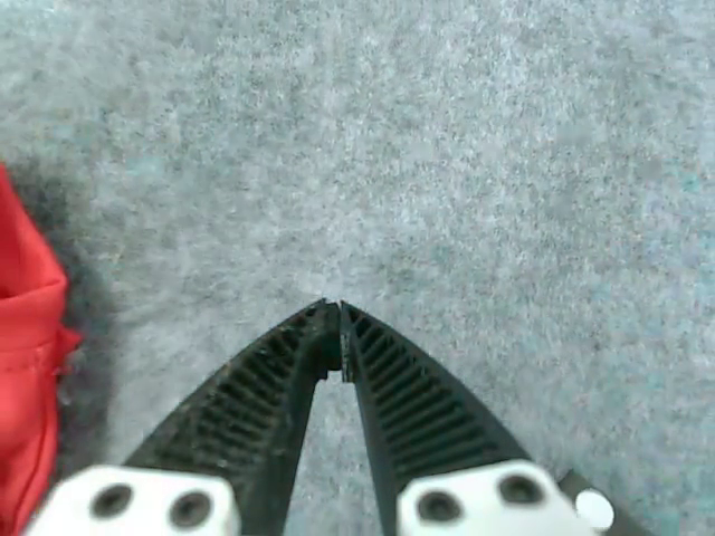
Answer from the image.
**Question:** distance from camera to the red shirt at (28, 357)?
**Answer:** 13.2 centimetres.

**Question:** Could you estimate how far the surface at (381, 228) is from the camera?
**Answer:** 16.7 centimetres.

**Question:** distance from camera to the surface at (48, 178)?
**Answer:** 15.7 centimetres.

